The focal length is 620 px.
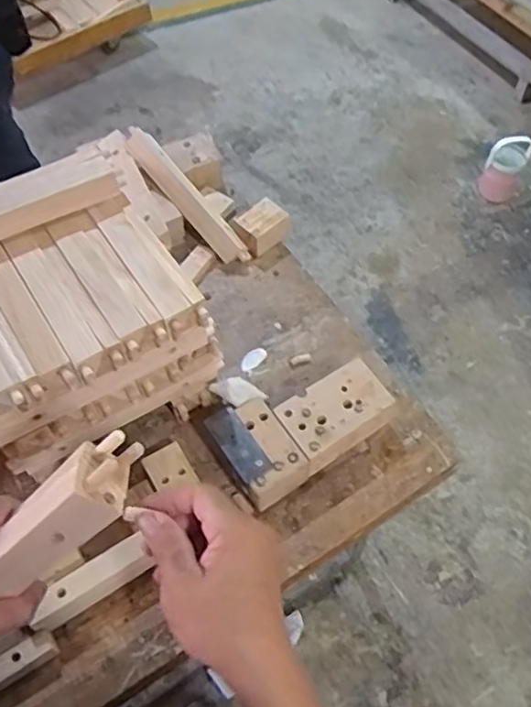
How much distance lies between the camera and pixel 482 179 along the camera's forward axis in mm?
2173

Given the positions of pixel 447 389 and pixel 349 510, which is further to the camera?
pixel 447 389

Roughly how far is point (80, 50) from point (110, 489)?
2340 mm

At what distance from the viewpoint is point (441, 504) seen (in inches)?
61.87

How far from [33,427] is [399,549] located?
1.085 m

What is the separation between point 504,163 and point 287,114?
87.2 centimetres

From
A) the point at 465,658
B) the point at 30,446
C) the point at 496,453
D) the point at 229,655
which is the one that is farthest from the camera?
the point at 496,453

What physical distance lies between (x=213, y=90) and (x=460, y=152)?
39.73 inches

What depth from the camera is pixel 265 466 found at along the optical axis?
0.727 meters

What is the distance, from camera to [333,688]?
4.498ft

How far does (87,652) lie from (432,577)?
39.80 inches

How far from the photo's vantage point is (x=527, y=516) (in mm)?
1556

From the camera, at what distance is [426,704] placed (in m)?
1.354

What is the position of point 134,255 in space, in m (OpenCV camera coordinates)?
(-0.151, -0.115, 0.737)

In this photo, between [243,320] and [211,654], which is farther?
[243,320]

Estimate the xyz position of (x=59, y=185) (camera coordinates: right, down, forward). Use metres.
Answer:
(-0.232, -0.192, 0.726)

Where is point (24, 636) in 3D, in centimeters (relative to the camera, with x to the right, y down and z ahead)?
(-24.8, 29.2, 68.5)

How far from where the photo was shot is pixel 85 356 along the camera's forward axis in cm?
66.3

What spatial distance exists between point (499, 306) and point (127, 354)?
60.64 inches

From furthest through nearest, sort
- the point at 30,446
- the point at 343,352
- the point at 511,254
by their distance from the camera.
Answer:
the point at 511,254
the point at 343,352
the point at 30,446

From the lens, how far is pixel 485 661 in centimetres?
139.1

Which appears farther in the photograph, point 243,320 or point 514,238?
point 514,238

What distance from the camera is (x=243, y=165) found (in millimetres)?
2261
